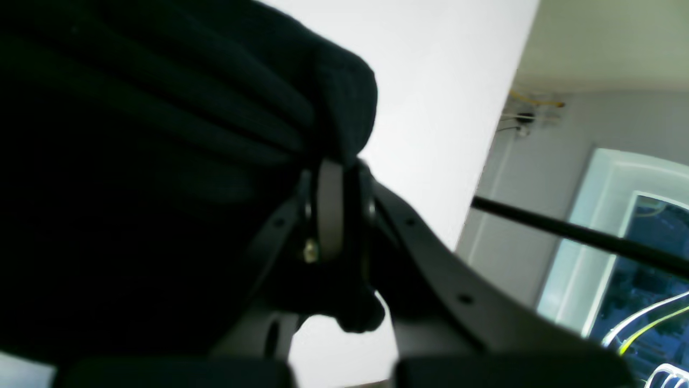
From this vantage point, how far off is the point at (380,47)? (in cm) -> Measured from the camera, the point at (380,47) is 21.1 centimetres away.
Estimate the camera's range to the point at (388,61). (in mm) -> The depth of the point at (388,61) is 218 millimetres.
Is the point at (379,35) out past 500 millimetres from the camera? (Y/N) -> N
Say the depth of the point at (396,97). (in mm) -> The camera is separated from the point at (396,97) by 230 millimetres.
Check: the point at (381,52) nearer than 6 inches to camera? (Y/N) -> N
